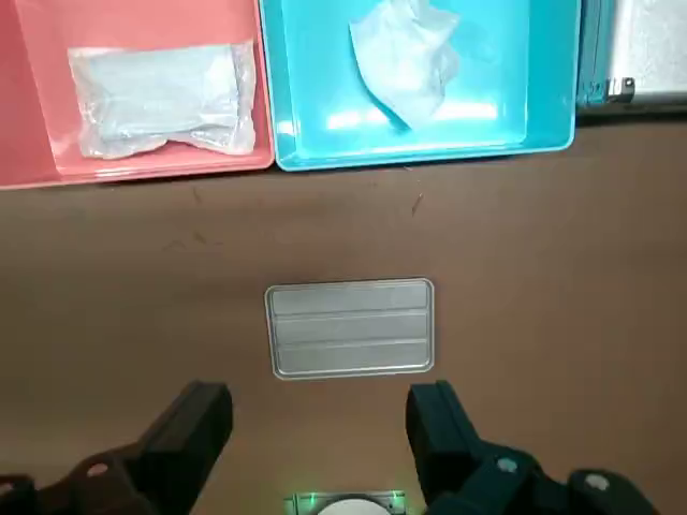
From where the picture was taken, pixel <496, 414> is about 63.6cm away.
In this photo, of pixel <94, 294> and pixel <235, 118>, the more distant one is pixel <94, 294>.
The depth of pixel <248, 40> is 50.9cm.
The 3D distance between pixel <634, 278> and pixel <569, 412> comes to 22.5cm.
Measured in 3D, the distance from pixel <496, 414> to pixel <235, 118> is 56.4cm.
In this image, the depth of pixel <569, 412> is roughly 63.4cm.
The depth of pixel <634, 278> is 58.2cm.
